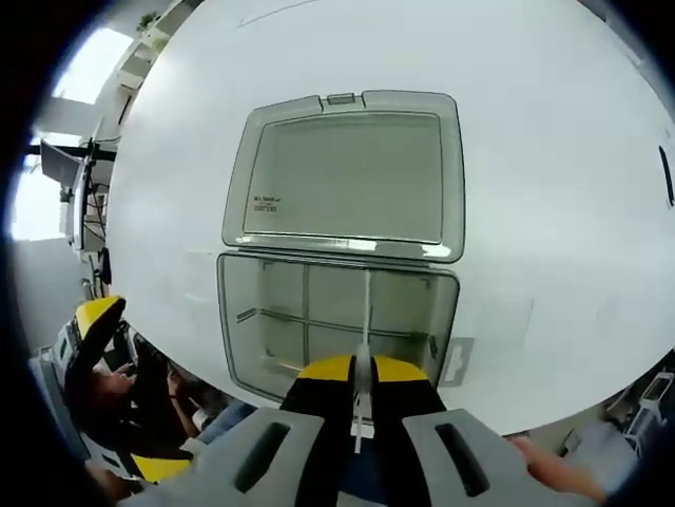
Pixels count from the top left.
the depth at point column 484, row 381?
approximately 152 mm
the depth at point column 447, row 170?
approximately 126 mm
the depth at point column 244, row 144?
approximately 148 mm
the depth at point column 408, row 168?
approximately 137 mm
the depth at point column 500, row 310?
approximately 147 mm
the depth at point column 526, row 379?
approximately 142 mm
